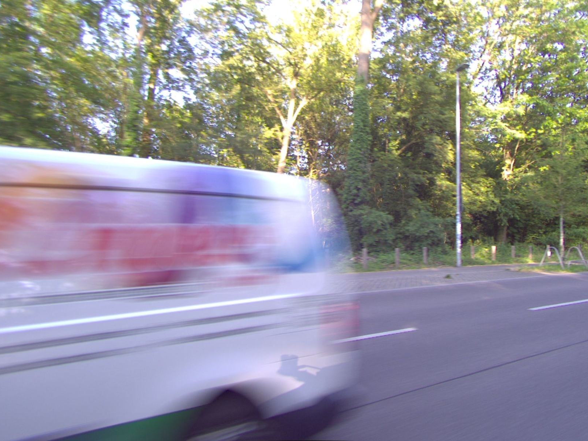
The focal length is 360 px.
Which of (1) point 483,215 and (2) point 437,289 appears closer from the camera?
(2) point 437,289

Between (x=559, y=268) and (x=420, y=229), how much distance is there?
47.8 feet

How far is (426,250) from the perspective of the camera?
2.57 meters

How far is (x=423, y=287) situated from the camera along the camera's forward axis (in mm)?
2469

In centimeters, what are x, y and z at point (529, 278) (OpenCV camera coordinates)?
(751, 177, 1116)

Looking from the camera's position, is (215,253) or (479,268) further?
(479,268)

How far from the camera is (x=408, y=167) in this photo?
82.7 feet

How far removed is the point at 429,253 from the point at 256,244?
51.9 inches

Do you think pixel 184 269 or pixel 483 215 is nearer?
pixel 184 269

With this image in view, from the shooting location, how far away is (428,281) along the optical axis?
2.52 metres

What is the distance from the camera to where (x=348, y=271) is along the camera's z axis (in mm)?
2195

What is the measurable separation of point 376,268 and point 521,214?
97.2 ft

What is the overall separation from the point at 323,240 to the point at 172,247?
0.86 metres

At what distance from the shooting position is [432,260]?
254 cm

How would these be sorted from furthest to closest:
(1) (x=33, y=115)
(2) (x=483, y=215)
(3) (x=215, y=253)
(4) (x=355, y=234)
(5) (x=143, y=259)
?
(2) (x=483, y=215) > (1) (x=33, y=115) > (4) (x=355, y=234) > (3) (x=215, y=253) > (5) (x=143, y=259)

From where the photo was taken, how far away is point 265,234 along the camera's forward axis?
1994 millimetres

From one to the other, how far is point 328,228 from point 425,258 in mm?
830

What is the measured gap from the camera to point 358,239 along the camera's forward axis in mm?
2294

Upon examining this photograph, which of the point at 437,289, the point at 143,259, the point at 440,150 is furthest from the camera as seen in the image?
the point at 440,150

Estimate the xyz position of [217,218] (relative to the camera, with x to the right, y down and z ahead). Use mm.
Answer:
(-399, -12, 1903)

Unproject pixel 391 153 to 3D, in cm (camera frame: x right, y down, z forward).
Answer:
(617, -404, 2250)

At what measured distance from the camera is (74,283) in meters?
2.75

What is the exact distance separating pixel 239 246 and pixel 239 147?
13446 millimetres
